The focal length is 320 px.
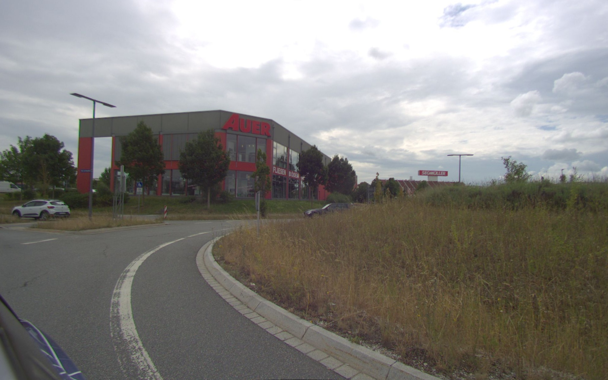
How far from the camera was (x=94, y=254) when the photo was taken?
8248 millimetres

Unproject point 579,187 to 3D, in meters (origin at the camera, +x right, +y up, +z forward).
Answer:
(6.74, 0.03, 7.59)

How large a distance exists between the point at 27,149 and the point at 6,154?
5.01 m

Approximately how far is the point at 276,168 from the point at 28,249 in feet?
120

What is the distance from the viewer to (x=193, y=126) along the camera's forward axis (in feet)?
132

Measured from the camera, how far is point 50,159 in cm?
3558

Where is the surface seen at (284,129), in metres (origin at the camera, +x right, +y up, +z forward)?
(-2.27, 8.68, 47.94)

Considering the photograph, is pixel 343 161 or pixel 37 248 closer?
pixel 37 248

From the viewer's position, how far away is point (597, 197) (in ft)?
23.9

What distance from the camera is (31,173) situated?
36.2 metres

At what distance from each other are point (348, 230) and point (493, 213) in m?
3.45

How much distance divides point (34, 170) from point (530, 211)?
44.9 meters

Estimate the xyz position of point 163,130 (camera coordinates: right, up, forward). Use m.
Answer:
(-17.95, 7.51, 41.78)

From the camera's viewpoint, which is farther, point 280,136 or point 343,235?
point 280,136

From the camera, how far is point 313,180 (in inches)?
1589

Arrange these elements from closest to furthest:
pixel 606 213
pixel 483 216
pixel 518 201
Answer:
pixel 606 213 < pixel 483 216 < pixel 518 201

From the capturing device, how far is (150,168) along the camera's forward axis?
36133 millimetres

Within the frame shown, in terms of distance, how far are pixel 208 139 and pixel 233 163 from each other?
716 cm

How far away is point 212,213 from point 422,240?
27.8 m

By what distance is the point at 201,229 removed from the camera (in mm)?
16304

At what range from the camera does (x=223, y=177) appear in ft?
104

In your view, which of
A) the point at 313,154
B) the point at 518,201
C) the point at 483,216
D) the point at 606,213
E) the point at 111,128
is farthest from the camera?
the point at 111,128

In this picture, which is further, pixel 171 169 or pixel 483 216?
pixel 171 169
